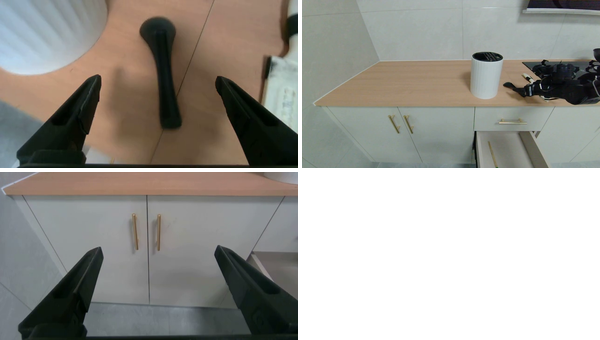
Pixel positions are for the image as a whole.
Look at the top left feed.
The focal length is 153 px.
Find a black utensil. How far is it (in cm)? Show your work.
Pixel: (162, 79)
Edge pixels: (154, 17), (179, 127)
Size in the image = sqrt((179 - 154)**2 + (127 - 17)**2) = 113 px
Physical size ~ 14.4 cm
Distance = focal length * physical size / size in the image = 153 * 14.4 / 113 = 19.5 cm
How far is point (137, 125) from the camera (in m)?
0.17
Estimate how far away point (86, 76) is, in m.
0.20
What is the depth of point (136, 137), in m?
0.17
